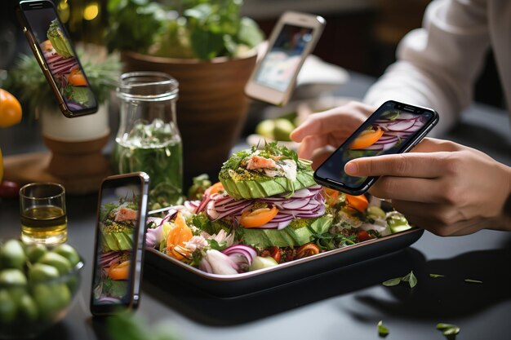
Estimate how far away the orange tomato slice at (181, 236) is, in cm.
104.6
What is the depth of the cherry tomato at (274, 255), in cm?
104.3
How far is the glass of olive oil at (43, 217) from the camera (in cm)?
114.1
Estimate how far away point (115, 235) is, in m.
0.916
